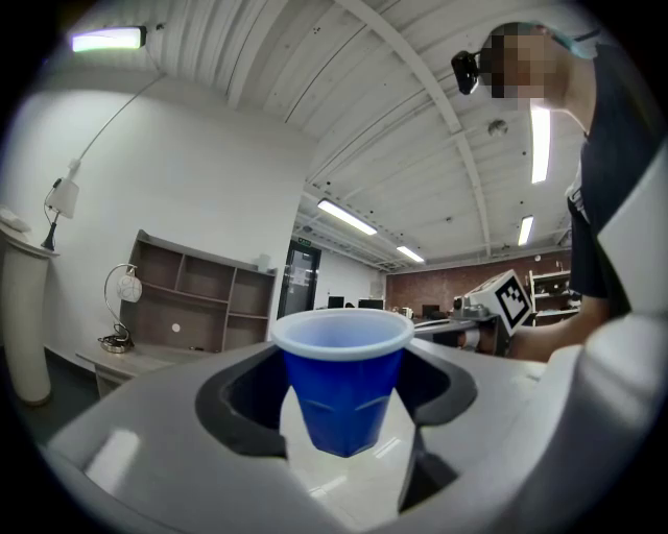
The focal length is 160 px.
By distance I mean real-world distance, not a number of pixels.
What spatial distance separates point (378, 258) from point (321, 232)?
6.765 feet

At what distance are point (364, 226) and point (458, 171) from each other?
163.7cm

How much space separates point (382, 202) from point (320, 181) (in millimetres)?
1108

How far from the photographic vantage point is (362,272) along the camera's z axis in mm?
5173

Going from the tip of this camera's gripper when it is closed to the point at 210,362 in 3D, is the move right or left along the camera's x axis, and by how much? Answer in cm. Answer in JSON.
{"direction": "left", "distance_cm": 7.5}

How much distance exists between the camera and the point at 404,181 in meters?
2.026

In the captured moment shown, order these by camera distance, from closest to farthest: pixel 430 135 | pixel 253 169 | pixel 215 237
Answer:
pixel 215 237, pixel 253 169, pixel 430 135

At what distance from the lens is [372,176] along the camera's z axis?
2037mm

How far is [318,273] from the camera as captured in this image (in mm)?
4266

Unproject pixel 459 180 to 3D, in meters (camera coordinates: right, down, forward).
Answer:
(1.759, -1.233, 1.749)

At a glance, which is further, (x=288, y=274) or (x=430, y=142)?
(x=288, y=274)

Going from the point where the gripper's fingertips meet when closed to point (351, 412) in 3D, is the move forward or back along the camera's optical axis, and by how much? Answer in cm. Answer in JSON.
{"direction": "back", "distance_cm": 4.1}

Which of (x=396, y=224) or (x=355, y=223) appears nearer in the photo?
(x=355, y=223)

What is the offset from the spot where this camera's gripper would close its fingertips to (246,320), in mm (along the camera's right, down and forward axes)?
(-613, 310, 830)

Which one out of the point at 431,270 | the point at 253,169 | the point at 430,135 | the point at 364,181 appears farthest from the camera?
the point at 431,270

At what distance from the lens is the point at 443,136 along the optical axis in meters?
1.224

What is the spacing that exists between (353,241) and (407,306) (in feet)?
9.774

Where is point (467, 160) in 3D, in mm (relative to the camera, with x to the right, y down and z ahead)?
(1492, -1228, 1285)

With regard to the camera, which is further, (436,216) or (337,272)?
(337,272)

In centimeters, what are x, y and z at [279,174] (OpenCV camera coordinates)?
(-50.7, -80.9, 121.9)

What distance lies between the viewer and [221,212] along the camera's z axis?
0.913m

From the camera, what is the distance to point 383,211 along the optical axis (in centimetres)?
279.0

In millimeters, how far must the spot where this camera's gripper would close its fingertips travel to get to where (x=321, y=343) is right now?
22

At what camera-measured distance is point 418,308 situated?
15.376ft

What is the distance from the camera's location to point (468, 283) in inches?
150.48

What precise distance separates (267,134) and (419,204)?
2.449 meters

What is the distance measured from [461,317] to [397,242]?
152.49 inches
